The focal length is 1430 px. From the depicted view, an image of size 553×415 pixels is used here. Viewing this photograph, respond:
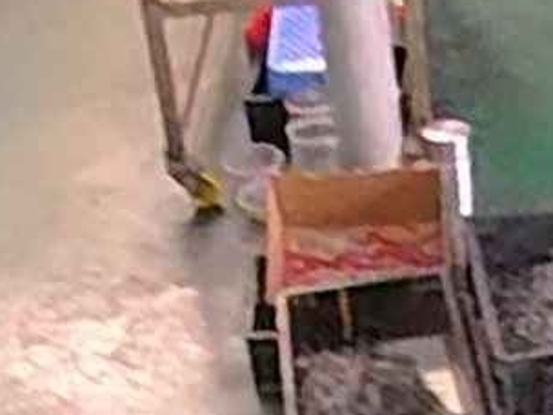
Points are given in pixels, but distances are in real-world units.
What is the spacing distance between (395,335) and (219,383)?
397mm

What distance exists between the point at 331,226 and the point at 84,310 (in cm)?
50.8

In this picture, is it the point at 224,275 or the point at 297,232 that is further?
the point at 224,275

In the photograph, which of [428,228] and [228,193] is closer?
[428,228]

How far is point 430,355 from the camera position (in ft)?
6.97

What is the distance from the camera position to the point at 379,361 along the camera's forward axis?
6.702 ft

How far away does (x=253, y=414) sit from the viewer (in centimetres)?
231.5

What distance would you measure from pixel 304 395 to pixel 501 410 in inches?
11.76

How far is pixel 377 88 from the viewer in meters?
2.52

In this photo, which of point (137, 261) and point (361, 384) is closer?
point (361, 384)

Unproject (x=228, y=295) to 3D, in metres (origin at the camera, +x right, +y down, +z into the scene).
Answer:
(-0.088, 0.163, 2.643)

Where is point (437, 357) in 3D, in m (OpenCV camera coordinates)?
(0.241, 0.226, 2.129)

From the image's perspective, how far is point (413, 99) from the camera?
2736mm

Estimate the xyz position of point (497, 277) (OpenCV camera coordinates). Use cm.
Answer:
(31.2, 9.9, 199.8)

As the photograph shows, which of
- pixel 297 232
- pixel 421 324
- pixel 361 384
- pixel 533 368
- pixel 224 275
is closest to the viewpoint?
pixel 533 368

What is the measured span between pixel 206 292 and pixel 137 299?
129 millimetres

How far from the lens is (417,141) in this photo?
2.59 m

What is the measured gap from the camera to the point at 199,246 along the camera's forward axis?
2825 mm

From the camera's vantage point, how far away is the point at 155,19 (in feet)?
9.20

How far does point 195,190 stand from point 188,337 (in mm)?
464

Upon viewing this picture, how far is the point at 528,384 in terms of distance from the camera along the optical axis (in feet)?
5.75

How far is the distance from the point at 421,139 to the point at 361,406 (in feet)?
2.62

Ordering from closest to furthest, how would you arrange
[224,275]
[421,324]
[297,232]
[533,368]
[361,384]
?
[533,368] → [361,384] → [421,324] → [297,232] → [224,275]
